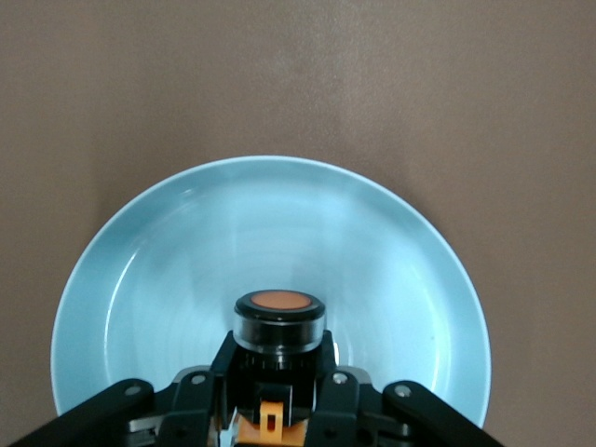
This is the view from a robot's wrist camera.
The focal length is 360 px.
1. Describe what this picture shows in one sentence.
A black gripper with an orange part holds a small cylindrical object with a black rim and an orange-brown top in front of a shiny light blue plate on a plain brown surface.
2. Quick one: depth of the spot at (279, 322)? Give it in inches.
5.3 in
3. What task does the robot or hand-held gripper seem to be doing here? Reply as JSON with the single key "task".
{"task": "holding a small black and clear cylindrical object over a dish"}
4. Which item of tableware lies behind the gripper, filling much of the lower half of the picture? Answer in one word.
Plate
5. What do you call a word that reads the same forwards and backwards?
A palindrome
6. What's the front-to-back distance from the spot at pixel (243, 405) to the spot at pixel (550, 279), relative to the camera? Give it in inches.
1.0 in
